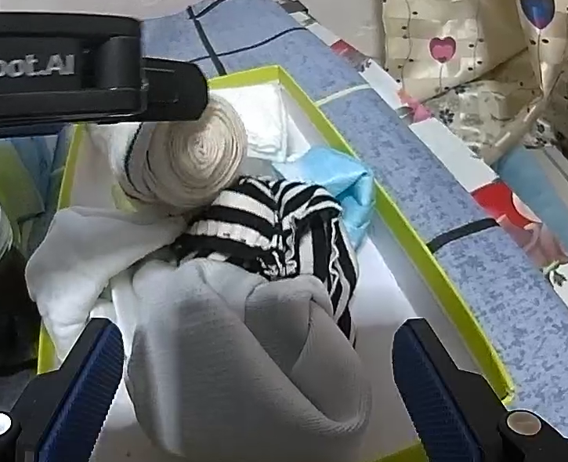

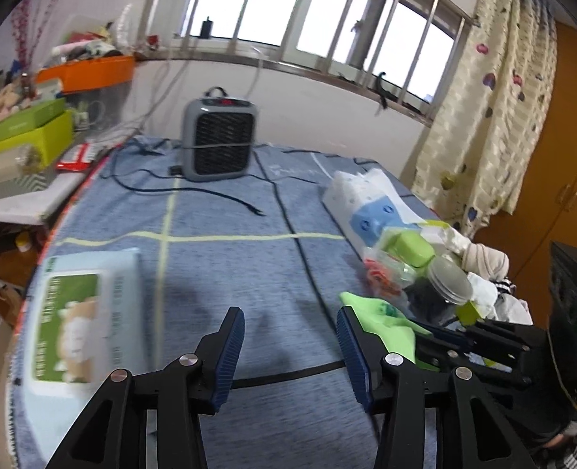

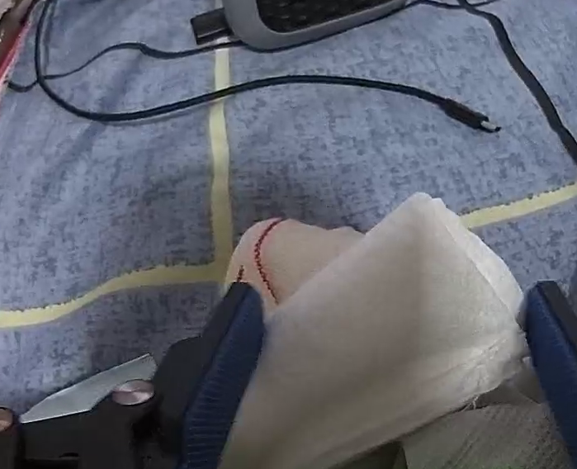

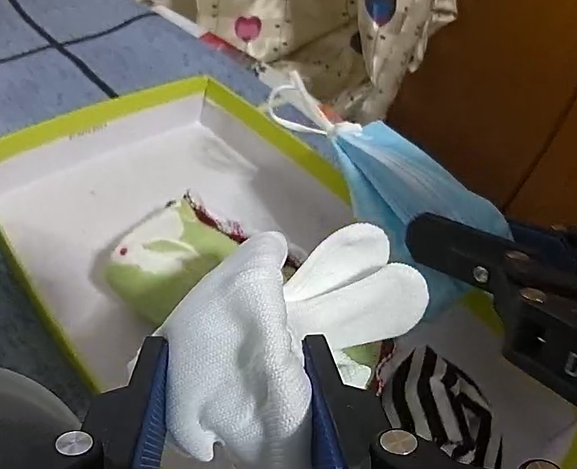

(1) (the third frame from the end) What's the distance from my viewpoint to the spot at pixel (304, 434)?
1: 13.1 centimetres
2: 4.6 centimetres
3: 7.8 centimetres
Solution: 1
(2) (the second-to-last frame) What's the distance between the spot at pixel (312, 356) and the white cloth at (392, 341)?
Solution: 1.8 centimetres
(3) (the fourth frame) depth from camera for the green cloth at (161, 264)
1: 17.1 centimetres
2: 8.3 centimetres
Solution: 1
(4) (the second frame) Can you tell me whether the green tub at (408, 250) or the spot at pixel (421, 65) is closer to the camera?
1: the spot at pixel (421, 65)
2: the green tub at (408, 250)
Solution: 2
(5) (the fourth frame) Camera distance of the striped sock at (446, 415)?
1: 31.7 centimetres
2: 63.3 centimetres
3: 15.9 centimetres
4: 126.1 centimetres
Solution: 3
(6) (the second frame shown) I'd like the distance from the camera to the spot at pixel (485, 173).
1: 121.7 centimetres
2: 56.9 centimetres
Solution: 2
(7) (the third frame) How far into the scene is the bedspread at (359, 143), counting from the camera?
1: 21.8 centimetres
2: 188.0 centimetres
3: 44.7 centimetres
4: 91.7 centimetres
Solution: 1
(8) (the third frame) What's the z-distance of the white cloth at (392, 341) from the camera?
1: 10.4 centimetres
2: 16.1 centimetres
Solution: 1
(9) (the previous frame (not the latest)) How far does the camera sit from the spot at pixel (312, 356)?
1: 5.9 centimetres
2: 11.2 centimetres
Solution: 2
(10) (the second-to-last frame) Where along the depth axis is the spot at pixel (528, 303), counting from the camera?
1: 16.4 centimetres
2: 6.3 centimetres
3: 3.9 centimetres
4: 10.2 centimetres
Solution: 4
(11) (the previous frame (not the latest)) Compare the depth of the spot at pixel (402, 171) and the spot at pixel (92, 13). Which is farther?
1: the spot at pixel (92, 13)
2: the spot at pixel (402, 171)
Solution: 1
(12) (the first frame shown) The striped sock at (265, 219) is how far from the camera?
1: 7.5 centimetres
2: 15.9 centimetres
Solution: 2
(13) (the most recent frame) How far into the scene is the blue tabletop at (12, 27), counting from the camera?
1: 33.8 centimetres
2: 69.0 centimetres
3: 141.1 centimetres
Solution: 1
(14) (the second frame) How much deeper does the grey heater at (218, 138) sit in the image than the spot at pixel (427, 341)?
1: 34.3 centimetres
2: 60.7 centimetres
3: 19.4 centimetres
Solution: 3
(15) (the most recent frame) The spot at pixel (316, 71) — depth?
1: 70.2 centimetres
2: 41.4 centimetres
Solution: 1
